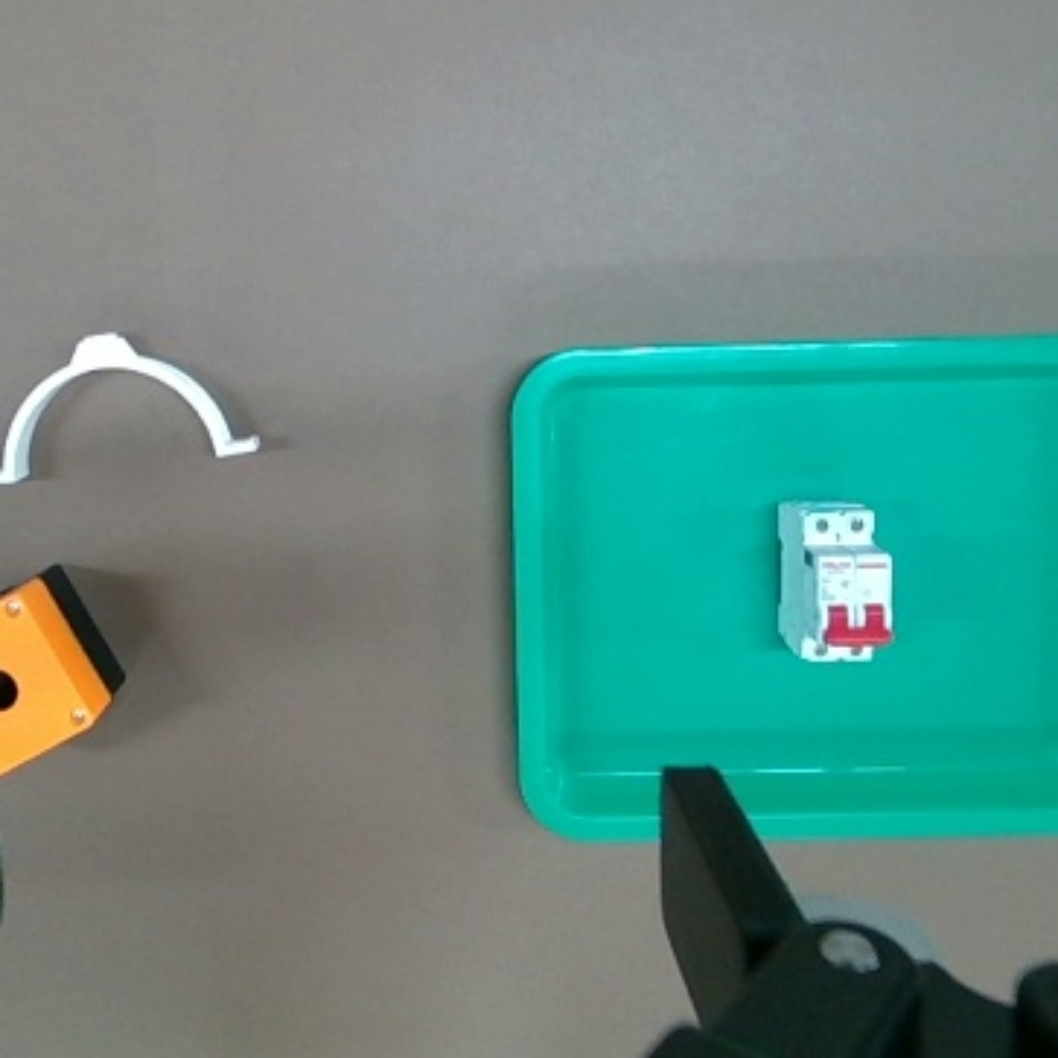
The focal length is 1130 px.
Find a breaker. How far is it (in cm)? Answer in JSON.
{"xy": [835, 566], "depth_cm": 54.6}
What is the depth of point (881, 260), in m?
0.59
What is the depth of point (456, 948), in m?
0.64
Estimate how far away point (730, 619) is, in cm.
61.3
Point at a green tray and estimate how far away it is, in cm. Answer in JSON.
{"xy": [1009, 456], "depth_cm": 59.9}
